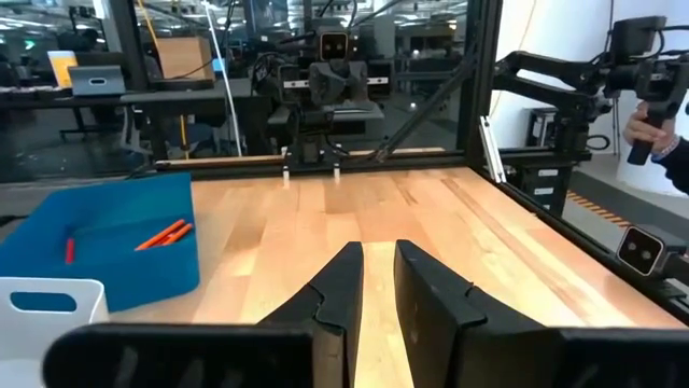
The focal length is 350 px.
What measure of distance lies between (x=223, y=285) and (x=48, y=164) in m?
3.63

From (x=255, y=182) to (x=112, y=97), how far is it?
134.3cm

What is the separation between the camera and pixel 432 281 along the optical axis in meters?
0.08

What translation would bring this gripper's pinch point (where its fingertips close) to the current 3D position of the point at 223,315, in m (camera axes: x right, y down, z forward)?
(-0.135, 0.099, 0.240)

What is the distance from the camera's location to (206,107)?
1.02 metres

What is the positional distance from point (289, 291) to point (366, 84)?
13.69 inches

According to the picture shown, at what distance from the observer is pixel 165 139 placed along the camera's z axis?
3.495ft

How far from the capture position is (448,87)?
0.71 m

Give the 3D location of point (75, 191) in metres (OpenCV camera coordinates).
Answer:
(-0.401, -0.009, 0.509)

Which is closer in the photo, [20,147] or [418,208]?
[418,208]

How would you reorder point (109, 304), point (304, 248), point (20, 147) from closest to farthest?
1. point (109, 304)
2. point (304, 248)
3. point (20, 147)

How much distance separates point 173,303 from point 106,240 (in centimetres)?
21.3

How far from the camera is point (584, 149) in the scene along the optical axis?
802mm

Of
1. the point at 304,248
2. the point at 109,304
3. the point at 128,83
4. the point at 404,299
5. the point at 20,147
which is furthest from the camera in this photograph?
the point at 20,147

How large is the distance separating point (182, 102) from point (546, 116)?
324.9cm

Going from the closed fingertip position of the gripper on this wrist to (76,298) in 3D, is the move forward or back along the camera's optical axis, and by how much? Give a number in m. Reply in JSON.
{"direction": "forward", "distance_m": 0.181}

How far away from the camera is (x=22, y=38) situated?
2.69 metres

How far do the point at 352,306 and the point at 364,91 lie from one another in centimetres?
52.3

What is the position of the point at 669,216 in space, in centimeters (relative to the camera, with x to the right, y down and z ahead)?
(227.4, 13.1, 244.2)

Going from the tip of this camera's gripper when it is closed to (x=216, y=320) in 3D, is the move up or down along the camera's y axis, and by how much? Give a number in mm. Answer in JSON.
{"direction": "down", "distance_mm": 103}

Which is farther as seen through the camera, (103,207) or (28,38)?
(28,38)

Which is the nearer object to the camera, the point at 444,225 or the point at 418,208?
the point at 444,225

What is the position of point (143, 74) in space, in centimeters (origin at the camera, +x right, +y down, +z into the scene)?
(-62.0, -37.2, 105.1)

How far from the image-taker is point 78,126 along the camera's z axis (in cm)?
305.2

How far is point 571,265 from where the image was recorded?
0.42m

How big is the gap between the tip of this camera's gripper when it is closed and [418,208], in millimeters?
485

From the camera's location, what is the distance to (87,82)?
63.19 inches
